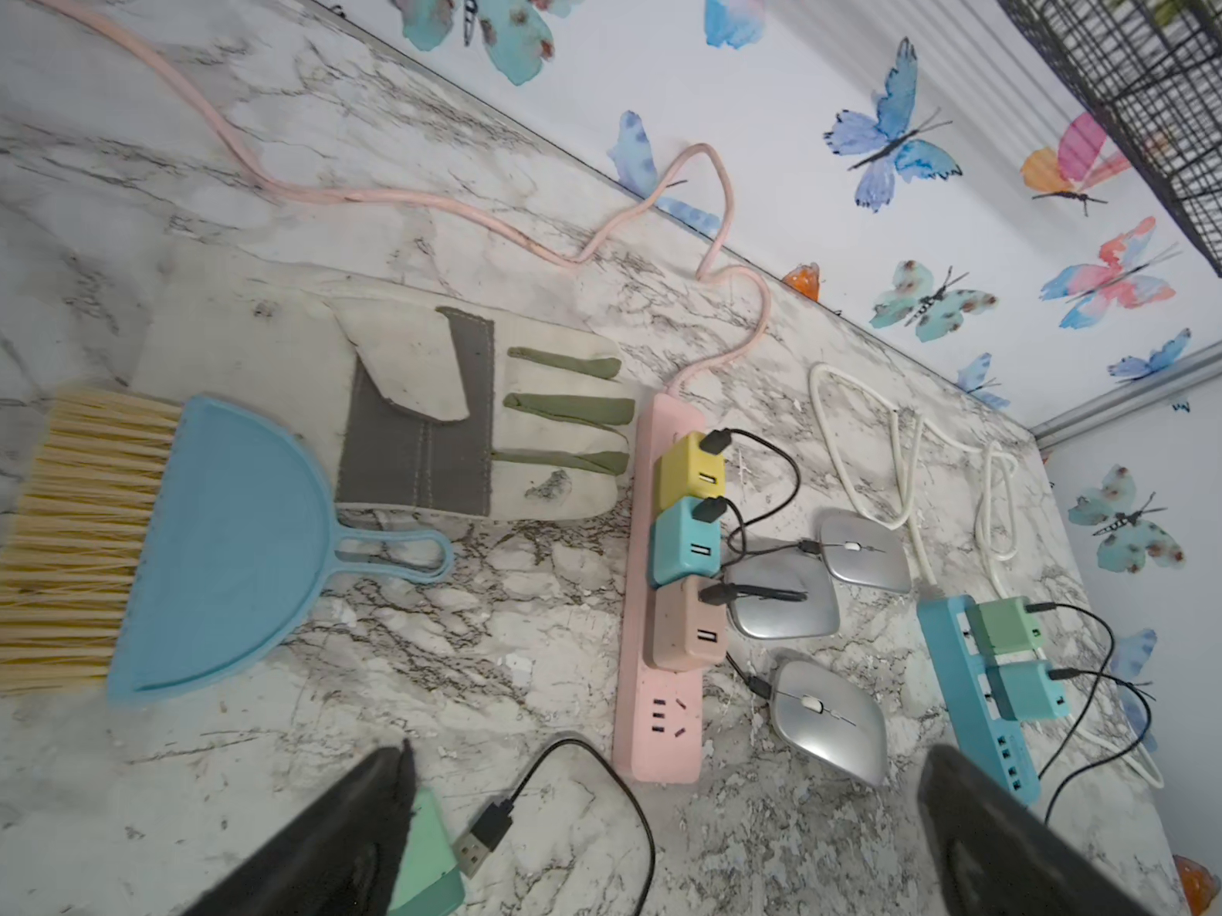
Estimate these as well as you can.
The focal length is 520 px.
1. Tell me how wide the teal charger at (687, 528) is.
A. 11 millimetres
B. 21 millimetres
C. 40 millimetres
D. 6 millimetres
C. 40 millimetres
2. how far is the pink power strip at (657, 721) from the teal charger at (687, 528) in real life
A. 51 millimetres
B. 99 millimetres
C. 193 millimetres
B. 99 millimetres
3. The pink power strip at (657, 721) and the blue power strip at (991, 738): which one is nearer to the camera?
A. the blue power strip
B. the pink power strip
B. the pink power strip
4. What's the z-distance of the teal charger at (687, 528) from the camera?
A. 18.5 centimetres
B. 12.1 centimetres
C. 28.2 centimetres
C. 28.2 centimetres
